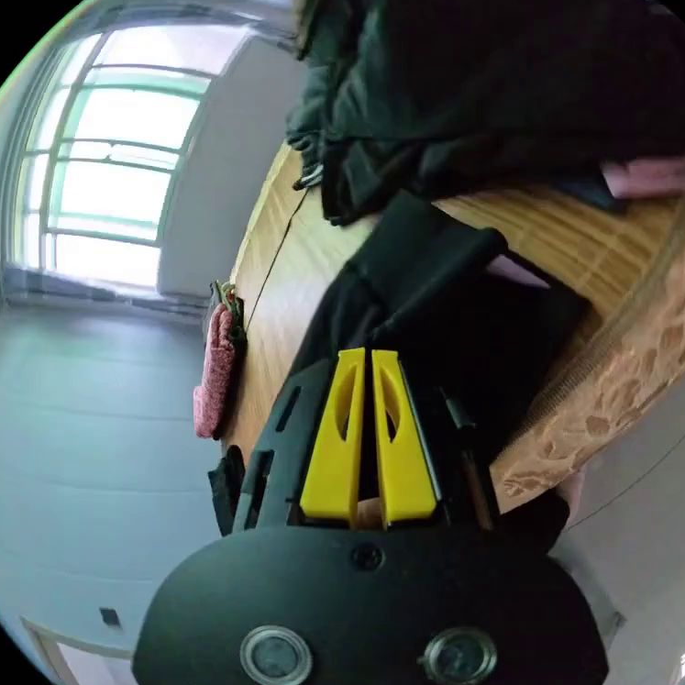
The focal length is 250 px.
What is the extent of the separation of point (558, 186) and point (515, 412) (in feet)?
0.612

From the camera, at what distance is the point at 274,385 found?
61.3 cm

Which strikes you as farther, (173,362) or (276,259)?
(173,362)

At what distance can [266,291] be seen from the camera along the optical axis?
2.578ft

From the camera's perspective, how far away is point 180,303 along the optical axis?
7.479ft

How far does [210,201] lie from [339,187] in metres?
2.070

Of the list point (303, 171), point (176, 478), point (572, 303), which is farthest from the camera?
point (176, 478)

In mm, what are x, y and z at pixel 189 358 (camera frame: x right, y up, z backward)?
(-1457, -122, -2210)

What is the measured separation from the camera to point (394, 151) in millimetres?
247

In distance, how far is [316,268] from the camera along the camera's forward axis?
0.504 metres

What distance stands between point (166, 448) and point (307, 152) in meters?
1.926

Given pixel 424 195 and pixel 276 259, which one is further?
pixel 276 259

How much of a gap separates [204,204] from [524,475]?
2.474m

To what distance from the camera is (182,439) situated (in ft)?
5.308

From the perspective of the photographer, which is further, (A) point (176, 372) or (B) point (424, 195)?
(A) point (176, 372)

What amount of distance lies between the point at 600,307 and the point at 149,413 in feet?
7.588

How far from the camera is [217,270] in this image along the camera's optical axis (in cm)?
226.0

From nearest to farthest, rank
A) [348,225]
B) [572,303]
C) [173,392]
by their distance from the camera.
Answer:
[572,303] → [348,225] → [173,392]

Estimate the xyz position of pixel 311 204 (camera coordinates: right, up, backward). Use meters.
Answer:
(-0.085, 0.349, -0.599)

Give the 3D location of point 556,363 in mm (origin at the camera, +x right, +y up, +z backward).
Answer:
(146, -12, -136)

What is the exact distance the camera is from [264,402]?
666mm

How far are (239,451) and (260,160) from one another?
205.4cm

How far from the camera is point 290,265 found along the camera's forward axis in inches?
25.27
